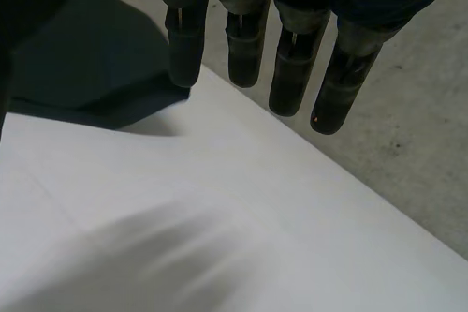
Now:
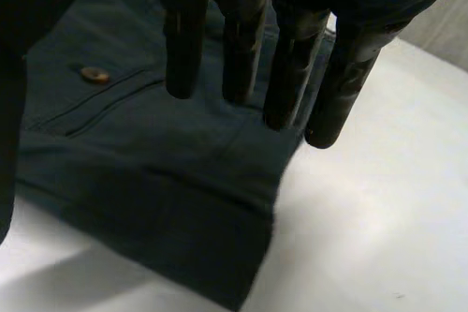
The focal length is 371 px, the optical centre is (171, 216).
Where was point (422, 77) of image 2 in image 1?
[262, 135]
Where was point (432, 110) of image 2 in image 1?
[264, 163]
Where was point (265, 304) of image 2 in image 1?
out of view
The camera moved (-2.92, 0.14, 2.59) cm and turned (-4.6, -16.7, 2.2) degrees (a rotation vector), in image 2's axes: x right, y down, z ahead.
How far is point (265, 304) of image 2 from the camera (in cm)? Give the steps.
Match in image 1: out of view, so can't triangulate
Estimated depth ≈ 16.1 cm
